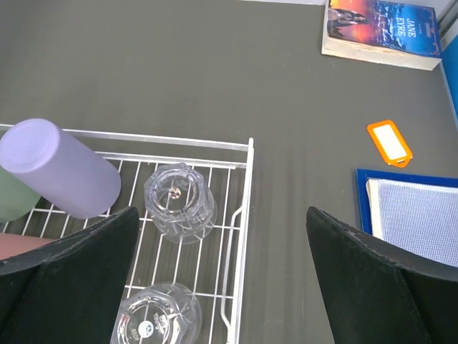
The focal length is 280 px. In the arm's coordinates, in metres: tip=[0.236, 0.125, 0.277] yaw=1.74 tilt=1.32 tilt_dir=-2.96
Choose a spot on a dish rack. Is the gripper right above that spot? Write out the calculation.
Dish rack: at (209, 265)
Spot straight below the gripper: (227, 271)
Error right in the picture ≈ -0.025 m
Error up in the picture ≈ 0.008 m
Picture right, in the arm's axes = (cos(yaw), sin(yaw)) = (cos(1.74), sin(1.74)) = (-0.168, 0.986)
Picture up, in the arm's axes = (-sin(yaw), cos(yaw)) = (-0.986, -0.168)
Move = error right · picture right + error up · picture up = -0.025 · (-0.168, 0.986) + 0.008 · (-0.986, -0.168) = (-0.004, -0.026) m
Target = tip + move = (0.236, 0.125) + (-0.004, -0.026) = (0.232, 0.099) m
Distance to move = √((-0.004)² + (-0.026)²) = 0.026 m
Lined up (within 0.02 m)? 0.026 ≥ 0.02, so no
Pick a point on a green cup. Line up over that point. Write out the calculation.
Green cup: at (18, 198)
Spot straight below the gripper: (227, 271)
Error right in the picture ≈ -0.282 m
Error up in the picture ≈ 0.084 m
Picture right, in the arm's axes = (cos(yaw), sin(yaw)) = (cos(1.74), sin(1.74)) = (-0.168, 0.986)
Picture up, in the arm's axes = (-sin(yaw), cos(yaw)) = (-0.986, -0.168)
Move = error right · picture right + error up · picture up = -0.282 · (-0.168, 0.986) + 0.084 · (-0.986, -0.168) = (-0.035, -0.292) m
Target = tip + move = (0.236, 0.125) + (-0.035, -0.292) = (0.201, -0.167) m
Distance to move = √((-0.035)² + (-0.292)²) = 0.294 m
Lined up already (within 0.02 m)? 0.294 ≥ 0.02, so no
